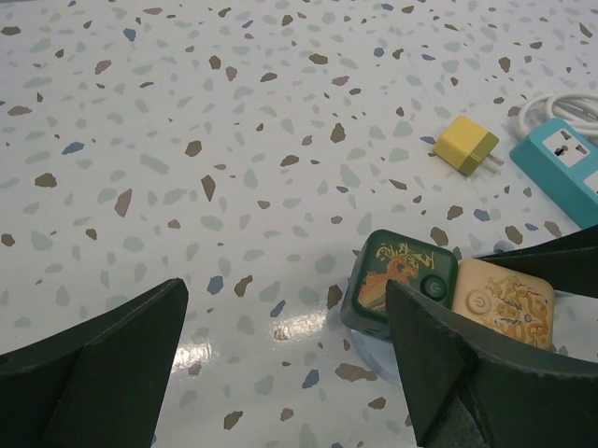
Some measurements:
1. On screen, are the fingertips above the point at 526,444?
Yes.
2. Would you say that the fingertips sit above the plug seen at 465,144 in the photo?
No.
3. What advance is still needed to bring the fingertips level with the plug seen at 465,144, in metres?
The plug seen at 465,144 is 0.198 m ahead.
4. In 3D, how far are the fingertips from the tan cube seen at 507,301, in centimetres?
Close to 14.0 cm.
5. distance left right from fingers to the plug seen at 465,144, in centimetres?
Roughly 15.8 cm to the right for the plug seen at 465,144.
